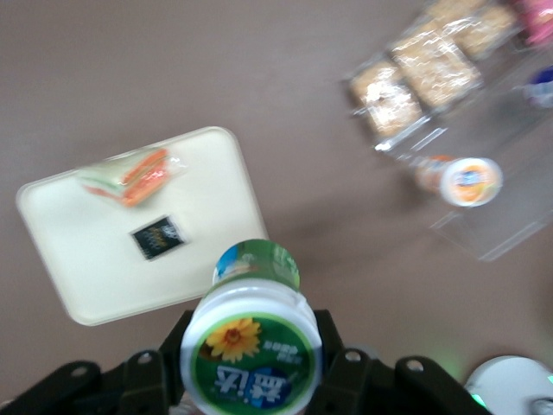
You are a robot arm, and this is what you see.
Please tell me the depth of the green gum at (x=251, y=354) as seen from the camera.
The green gum at (x=251, y=354) sits about 12.2 cm away.
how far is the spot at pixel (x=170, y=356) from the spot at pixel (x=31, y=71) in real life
My estimate is 60.3 cm.
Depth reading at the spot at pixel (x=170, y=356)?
I'd say 11.2 cm.
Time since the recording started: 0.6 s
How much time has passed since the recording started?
0.6 seconds have passed since the recording started.
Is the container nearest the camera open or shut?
It is shut, with its lid on.
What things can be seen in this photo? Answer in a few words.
Gripper, plastic bottles, trays, wrapped snacks, small dark packet
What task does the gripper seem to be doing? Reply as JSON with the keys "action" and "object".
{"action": "picking up or moving", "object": "white and green bottle"}
